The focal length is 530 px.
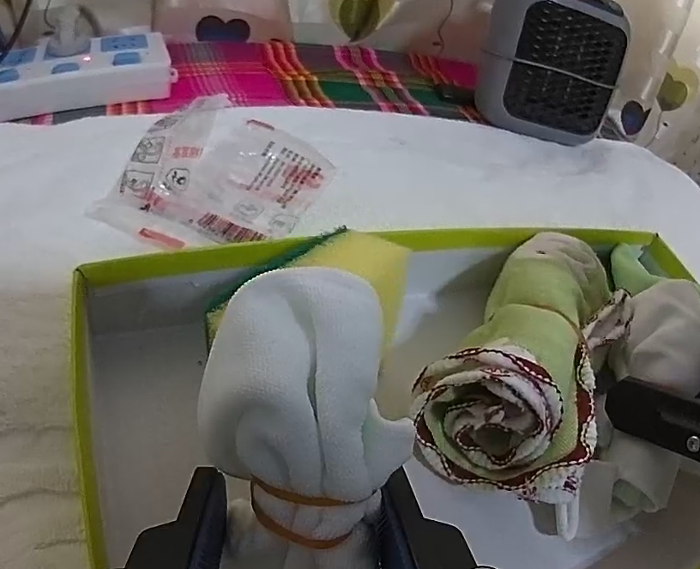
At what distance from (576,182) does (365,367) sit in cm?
30.9

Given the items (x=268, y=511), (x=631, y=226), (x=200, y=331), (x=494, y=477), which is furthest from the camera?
(x=631, y=226)

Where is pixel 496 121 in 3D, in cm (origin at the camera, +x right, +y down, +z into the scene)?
(11.4, -12.8, 38.8)

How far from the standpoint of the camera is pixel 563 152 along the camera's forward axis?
1.273ft

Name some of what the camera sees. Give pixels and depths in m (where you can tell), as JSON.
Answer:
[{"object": "plastic packet", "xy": [220, 183], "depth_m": 0.230}, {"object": "rolled green towel", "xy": [521, 380], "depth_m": 0.135}, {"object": "yellow sponge", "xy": [366, 269]}, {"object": "lime-rimmed shallow box", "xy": [81, 363], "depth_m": 0.130}]

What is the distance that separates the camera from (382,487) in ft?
0.344

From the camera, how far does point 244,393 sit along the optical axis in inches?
3.50

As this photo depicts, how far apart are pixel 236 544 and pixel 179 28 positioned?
1.349ft

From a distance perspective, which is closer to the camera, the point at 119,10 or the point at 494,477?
the point at 494,477

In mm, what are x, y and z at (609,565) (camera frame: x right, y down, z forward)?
(94, 94, 150)

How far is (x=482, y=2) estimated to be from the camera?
1.431 ft

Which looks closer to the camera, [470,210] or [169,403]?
[169,403]

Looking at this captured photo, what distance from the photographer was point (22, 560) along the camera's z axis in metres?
0.111

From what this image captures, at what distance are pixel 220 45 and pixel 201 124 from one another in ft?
0.709

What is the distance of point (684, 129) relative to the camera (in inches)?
24.56

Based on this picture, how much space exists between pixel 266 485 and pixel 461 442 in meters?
0.080

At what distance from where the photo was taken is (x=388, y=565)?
3.61 inches

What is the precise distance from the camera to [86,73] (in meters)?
0.288
